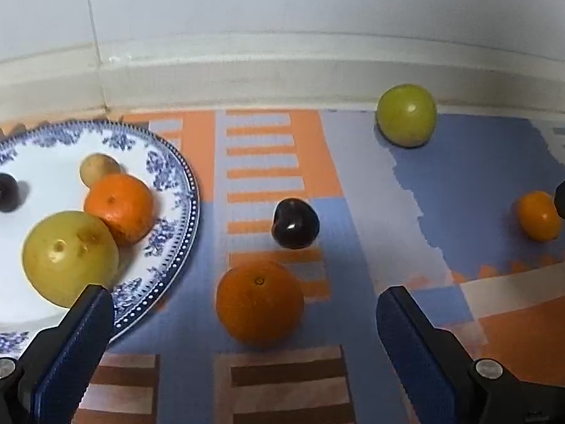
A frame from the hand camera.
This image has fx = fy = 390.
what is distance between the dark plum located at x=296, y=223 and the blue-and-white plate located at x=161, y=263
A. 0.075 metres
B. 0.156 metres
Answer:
A
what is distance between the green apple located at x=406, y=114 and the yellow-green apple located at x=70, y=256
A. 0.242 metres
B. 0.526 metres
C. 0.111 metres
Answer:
A
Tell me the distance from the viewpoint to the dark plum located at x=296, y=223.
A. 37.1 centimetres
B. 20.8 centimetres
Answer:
B
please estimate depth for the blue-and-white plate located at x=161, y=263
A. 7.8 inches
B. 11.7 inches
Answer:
A
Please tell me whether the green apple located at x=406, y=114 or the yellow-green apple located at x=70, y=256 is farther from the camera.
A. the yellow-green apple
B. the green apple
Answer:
B
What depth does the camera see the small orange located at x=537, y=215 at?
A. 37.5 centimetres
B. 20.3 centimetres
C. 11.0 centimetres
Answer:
B
